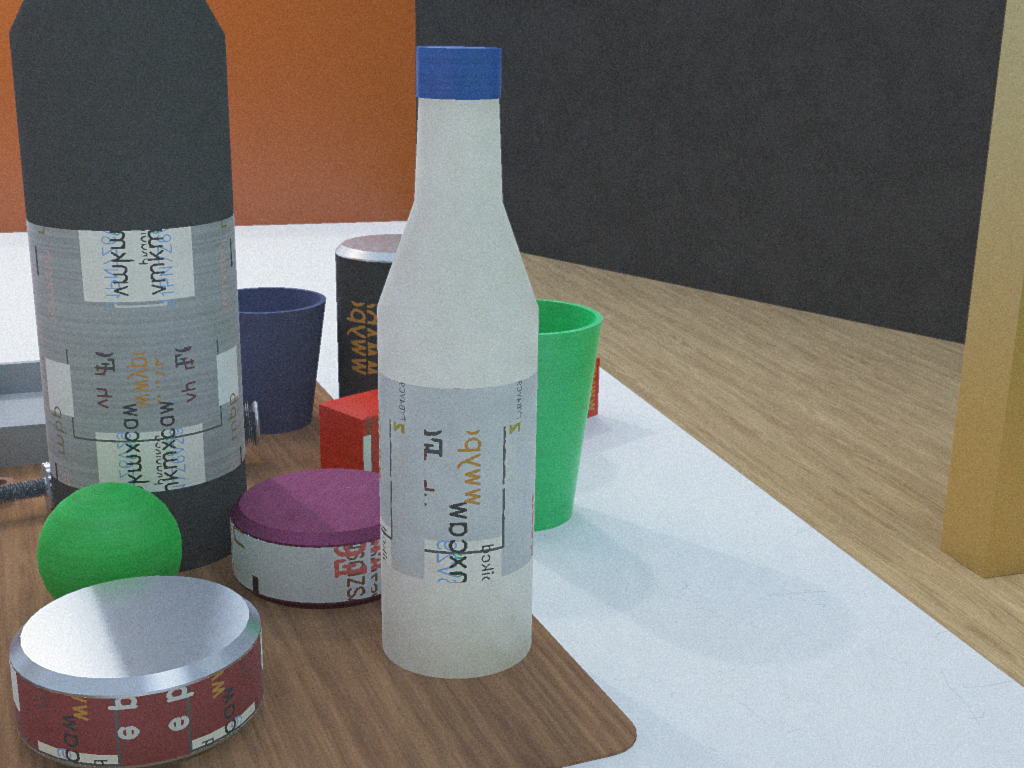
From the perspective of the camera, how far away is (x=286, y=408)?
74.1 cm

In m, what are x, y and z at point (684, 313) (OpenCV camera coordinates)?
(0.600, -0.245, 4.309)

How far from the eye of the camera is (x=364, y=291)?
28.55 inches

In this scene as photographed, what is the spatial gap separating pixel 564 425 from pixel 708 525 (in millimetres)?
93

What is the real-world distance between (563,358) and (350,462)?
0.151 meters

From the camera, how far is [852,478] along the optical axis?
108.77 inches

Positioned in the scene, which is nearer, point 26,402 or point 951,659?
point 951,659

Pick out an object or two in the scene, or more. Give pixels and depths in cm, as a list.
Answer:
- bottle (457,393): 43.9 cm
- can (310,539): 51.3 cm

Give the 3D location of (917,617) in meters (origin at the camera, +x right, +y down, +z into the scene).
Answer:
(0.173, 0.100, 0.529)

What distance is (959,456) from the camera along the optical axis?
2309 millimetres

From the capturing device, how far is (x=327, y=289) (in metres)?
1.148

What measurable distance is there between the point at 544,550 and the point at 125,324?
0.217 meters

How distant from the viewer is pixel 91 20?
0.487m

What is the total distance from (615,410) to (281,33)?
2.739 feet

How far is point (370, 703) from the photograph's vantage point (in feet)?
1.487

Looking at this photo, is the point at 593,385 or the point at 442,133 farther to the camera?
the point at 593,385

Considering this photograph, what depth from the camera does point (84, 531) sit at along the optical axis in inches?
19.03

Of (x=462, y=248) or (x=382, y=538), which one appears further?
(x=382, y=538)
